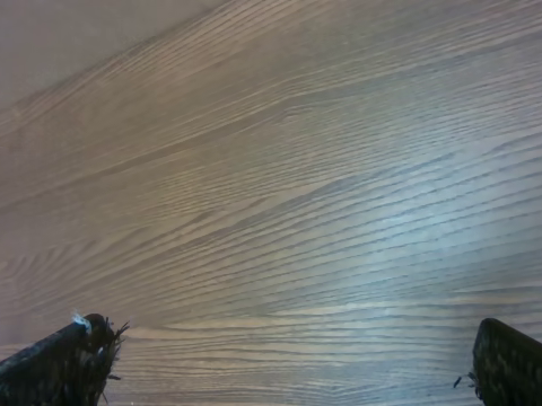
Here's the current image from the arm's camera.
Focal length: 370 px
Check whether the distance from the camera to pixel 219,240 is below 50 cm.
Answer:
yes
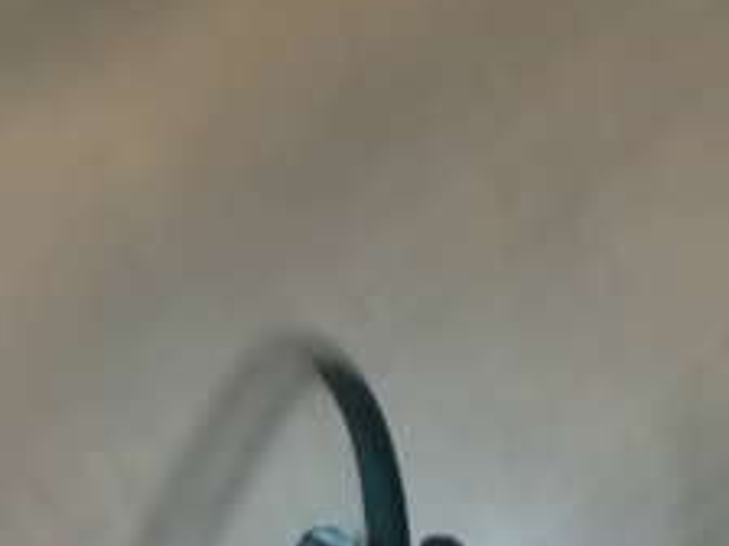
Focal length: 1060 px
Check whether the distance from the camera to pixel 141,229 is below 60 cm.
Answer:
yes
